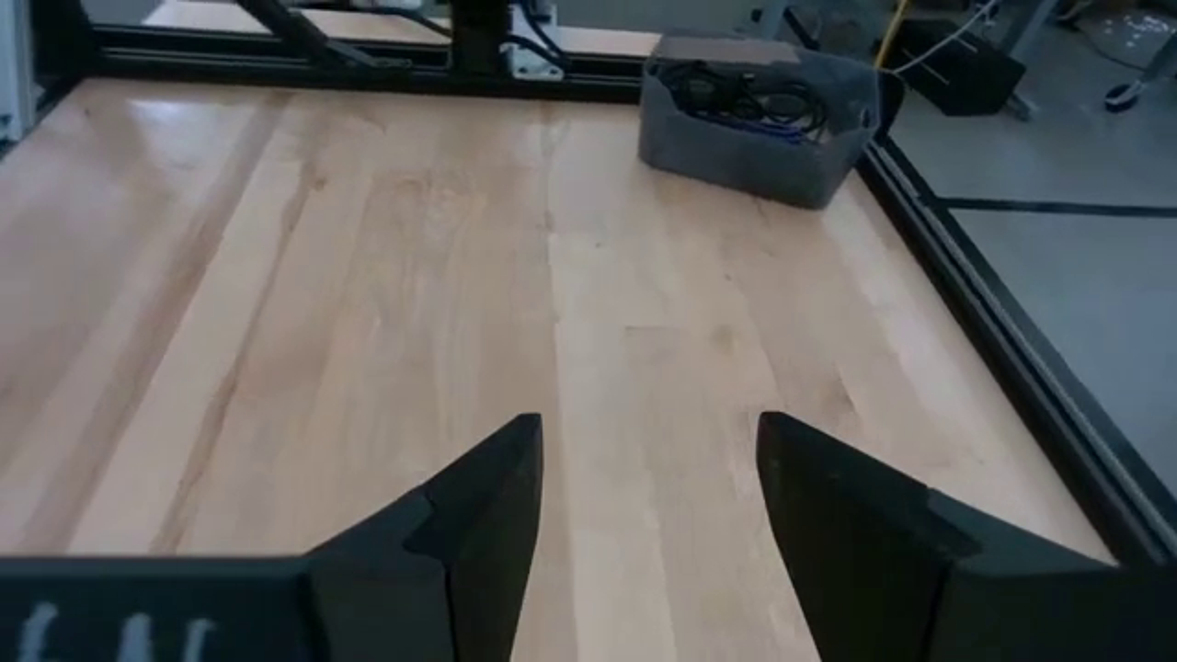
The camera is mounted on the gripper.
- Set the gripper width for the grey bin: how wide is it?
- 18 cm
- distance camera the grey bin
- 48 cm
